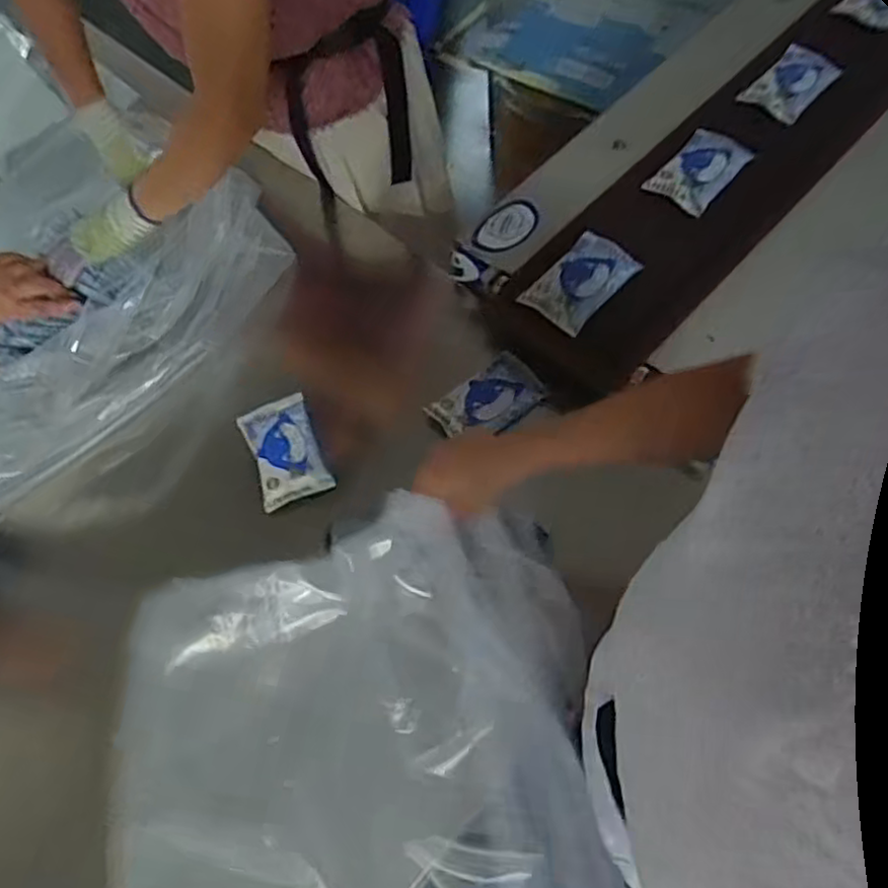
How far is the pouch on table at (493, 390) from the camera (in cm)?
91.3
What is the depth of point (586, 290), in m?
0.88
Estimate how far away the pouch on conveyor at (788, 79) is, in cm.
104.8
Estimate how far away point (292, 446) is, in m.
0.89
